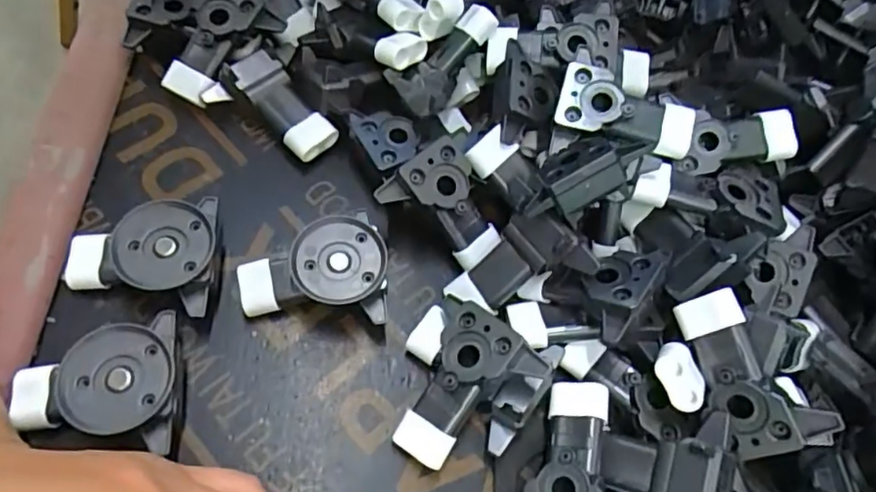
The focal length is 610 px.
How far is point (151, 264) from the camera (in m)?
0.26
